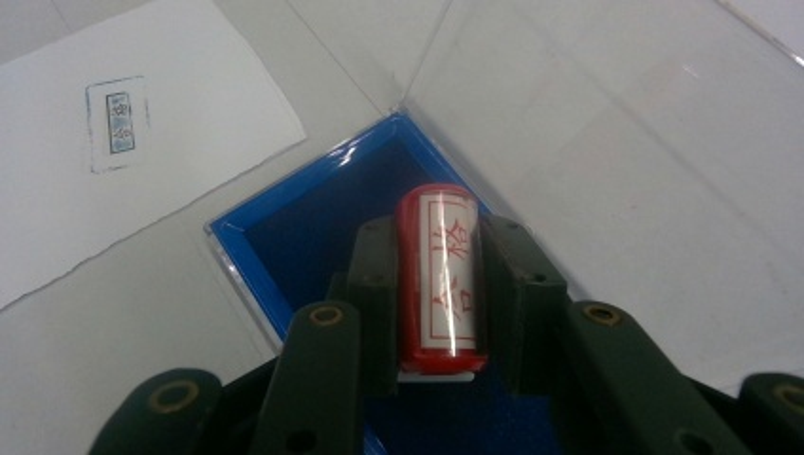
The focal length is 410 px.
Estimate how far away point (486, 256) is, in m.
0.094
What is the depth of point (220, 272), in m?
0.150
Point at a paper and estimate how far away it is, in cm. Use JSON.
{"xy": [78, 201], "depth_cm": 15.6}
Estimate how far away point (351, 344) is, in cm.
6.4
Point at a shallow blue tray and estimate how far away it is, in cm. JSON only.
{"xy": [285, 234], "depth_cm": 14.1}
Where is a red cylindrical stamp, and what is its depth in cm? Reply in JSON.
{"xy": [442, 317], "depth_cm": 8.8}
